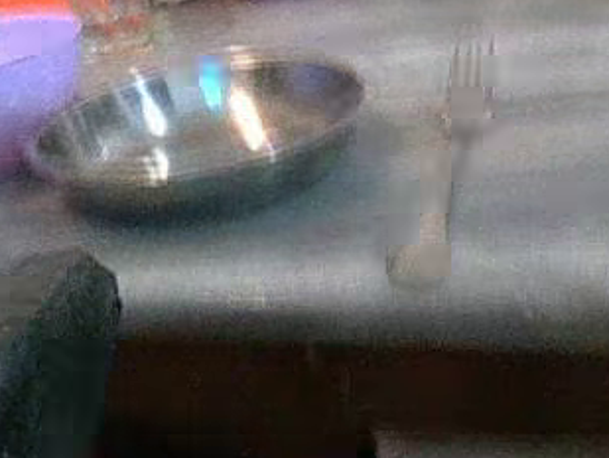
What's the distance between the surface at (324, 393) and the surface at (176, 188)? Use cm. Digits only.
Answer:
9.6
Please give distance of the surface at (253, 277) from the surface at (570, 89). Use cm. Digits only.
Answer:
20.8
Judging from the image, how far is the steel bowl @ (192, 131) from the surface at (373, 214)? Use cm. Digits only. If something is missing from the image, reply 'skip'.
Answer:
13.4
